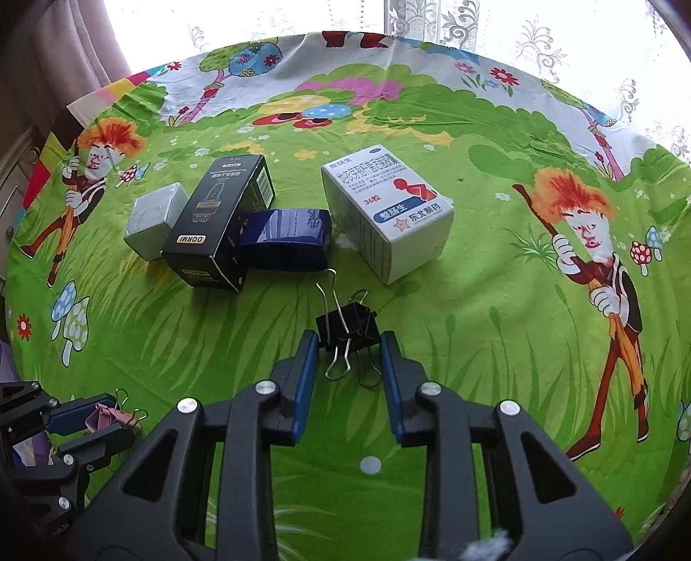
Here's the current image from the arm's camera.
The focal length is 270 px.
Q1. Let me know the depth of point (x=318, y=95). Tell me briefly.
A1. 28.3 cm from the camera.

Q2. Let me know the depth of point (x=179, y=262). Tell me briefly.
A2. 12.1 cm from the camera.

Q3. Let me know the depth of point (x=242, y=404). Tell me briefly.
A3. 6.7 cm from the camera.

